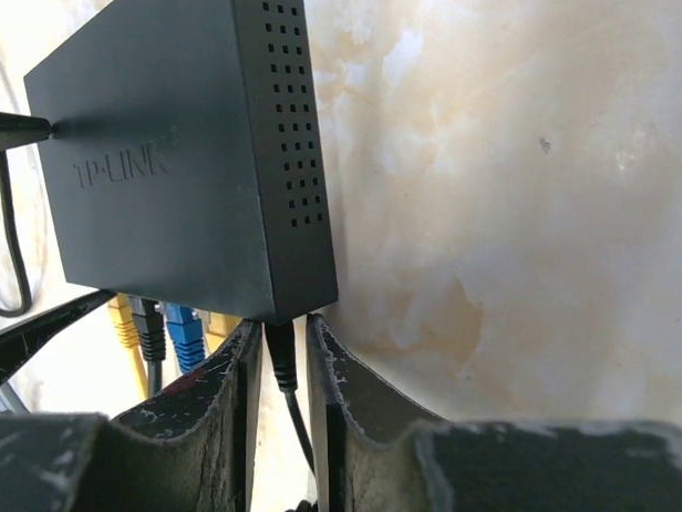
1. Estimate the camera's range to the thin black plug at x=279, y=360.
5.5 inches
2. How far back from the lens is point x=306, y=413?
6.5 inches
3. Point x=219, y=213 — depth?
5.2 inches
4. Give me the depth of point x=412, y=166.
4.7 inches
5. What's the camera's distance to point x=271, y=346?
5.5 inches
